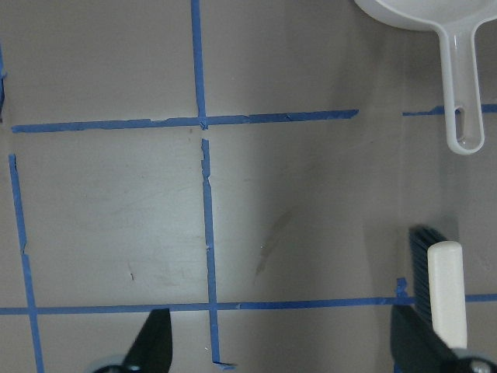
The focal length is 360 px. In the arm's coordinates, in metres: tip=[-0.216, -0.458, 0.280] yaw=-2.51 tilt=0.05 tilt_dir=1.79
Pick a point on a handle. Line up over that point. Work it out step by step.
Handle: pixel (458, 56)
Where the gripper would land: (265, 198)
Error right in the image: about 0.189 m
Error up in the image: about 0.154 m
Image right, in the arm's axes = (cos(yaw), sin(yaw)) = (cos(-2.51), sin(-2.51)) = (-0.807, -0.590)
Image up, in the arm's axes = (-sin(yaw), cos(yaw)) = (0.590, -0.807)
Move = error right * image right + error up * image up = 0.189 * (-0.807, -0.590) + 0.154 * (0.590, -0.807) = (-0.062, -0.236) m
Target = tip + move = (-0.216, -0.458) + (-0.062, -0.236) = (-0.278, -0.694) m
Length of the move = sqrt((-0.062)^2 + (-0.236)^2) = 0.244 m
Lined up already (within 0.02 m)? 0.244 >= 0.02, so no
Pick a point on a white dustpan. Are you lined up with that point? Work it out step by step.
White dustpan: pixel (454, 19)
Where the gripper would land: (265, 198)
Error right in the image: about 0.210 m
Error up in the image: about 0.204 m
Image right, in the arm's axes = (cos(yaw), sin(yaw)) = (cos(-2.51), sin(-2.51)) = (-0.807, -0.590)
Image up, in the arm's axes = (-sin(yaw), cos(yaw)) = (0.590, -0.807)
Move = error right * image right + error up * image up = 0.210 * (-0.807, -0.590) + 0.204 * (0.590, -0.807) = (-0.049, -0.289) m
Target = tip + move = (-0.216, -0.458) + (-0.049, -0.289) = (-0.265, -0.747) m
Length of the move = sqrt((-0.049)^2 + (-0.289)^2) = 0.293 m
Lined up (within 0.02 m)? 0.293 >= 0.02, so no
